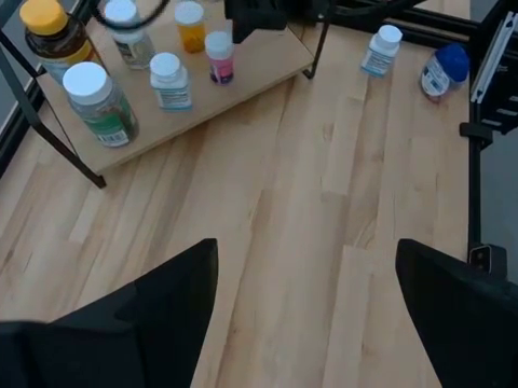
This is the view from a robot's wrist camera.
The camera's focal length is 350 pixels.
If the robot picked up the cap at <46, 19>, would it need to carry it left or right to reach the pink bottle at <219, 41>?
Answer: right
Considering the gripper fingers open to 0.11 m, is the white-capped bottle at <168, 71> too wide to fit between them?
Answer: no
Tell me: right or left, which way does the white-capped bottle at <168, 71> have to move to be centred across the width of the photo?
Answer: right
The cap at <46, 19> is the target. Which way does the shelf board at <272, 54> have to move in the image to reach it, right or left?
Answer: left
